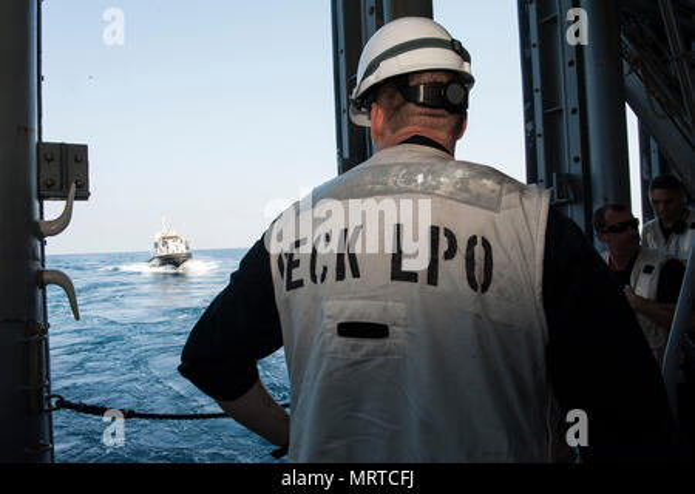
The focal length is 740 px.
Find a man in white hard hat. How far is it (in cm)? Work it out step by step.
Position in the image: (430, 300)
Endpoints: (286, 212), (666, 457)
Apparent span = sqrt((666 - 286)**2 + (457 - 212)**2) = 452 px
Actual span ~ 90.3 cm
Depth = focal length * actual span / apparent span = 740 * 90.3 / 452 = 147.8 cm
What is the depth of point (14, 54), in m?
1.757
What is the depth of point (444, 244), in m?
1.481
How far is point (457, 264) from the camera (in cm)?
147.8
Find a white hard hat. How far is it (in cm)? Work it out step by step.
Position in the image: (406, 57)
Endpoints: (352, 91), (451, 37)
Apparent span = sqrt((451 - 352)**2 + (91 - 37)**2) = 113 px
Actual span ~ 23.5 cm
Depth = focal length * actual span / apparent span = 740 * 23.5 / 113 = 153.9 cm
